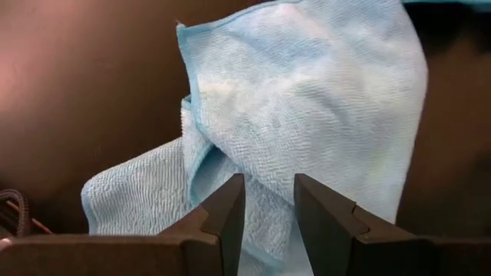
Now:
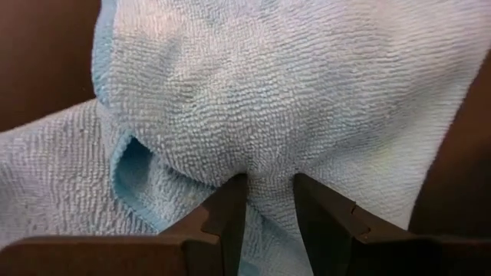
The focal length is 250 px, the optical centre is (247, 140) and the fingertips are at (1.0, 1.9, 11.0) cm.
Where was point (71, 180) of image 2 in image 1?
[159, 191]
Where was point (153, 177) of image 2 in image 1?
[214, 186]
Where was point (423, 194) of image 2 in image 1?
[402, 195]
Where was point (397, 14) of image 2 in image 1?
[363, 73]
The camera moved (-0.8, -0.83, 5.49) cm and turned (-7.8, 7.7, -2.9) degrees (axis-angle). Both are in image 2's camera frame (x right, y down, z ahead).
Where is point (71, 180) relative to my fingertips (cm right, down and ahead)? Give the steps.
Match in image 1: (159, 191)
Lens distortion: small
With the camera's turn undone = (159, 191) rotated by (7.8, -7.7, 2.9) degrees = (119, 153)
Shift in x = 119 - 71 = 48 px
Pixels from centre = 119 - 247 = -128 px
Depth = (focal length * move right - pixels from centre * move ahead) / shift = (250 * (-0.8) - (-128) * 5.49) / 48 = (-200 - (-702.72)) / 48 = 502.72 / 48 = 10.5 cm
Right of the camera = (x - centre x) * depth / focal length = (71 - 247) * 10.5 / 250 = -7.4 cm
Down from the camera = (y - centre y) * depth / focal length = (180 - 140) * 10.5 / 250 = 1.7 cm
From the fingertips = (right, down, depth) - fingertips = (-7.4, 1.7, 10.5) - (1.0, 1.9, 11.0) = (-8.4, -0.2, -0.5) cm
Between the fingers? no
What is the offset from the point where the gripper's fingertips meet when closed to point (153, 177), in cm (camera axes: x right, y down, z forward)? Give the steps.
Match in image 1: (214, 186)
Lens distortion: small
With the camera's turn undone = (214, 186) rotated by (7.8, -7.7, 2.9) degrees = (178, 150)
Shift in y = 150 - 177 = -27 px
Pixels from centre = 150 - 140 = 10 px
Depth = (focal length * move down - pixels from centre * move ahead) / shift = (250 * (-0.83) - 10 * 5.49) / (-27) = (-207.5 - 54.9) / (-27) = -262.4 / (-27) = 9.7 cm
Right of the camera = (x - centre x) * depth / focal length = (153 - 247) * 9.7 / 250 = -3.6 cm
Down from the camera = (y - centre y) * depth / focal length = (177 - 140) * 9.7 / 250 = 1.4 cm
From the fingertips = (right, down, depth) - fingertips = (-3.6, 1.4, 9.7) - (1.0, 1.9, 11.0) = (-4.6, -0.5, -1.3) cm
Between the fingers? maybe
